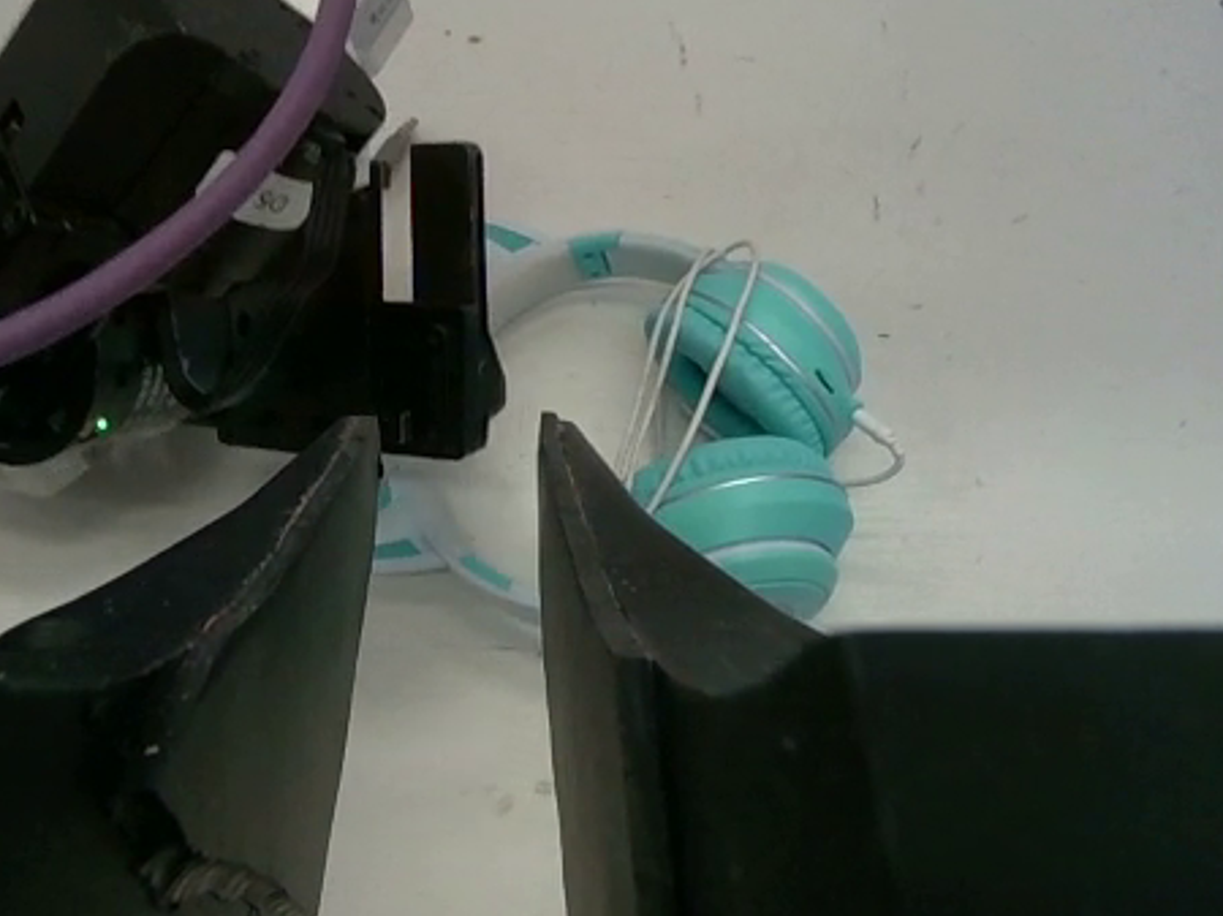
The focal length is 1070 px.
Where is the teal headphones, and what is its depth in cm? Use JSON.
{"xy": [754, 346], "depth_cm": 38.1}
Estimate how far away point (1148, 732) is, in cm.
3.2
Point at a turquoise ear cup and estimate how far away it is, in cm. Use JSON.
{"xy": [759, 504], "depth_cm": 35.2}
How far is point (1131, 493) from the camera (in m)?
0.419
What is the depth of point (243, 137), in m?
0.215
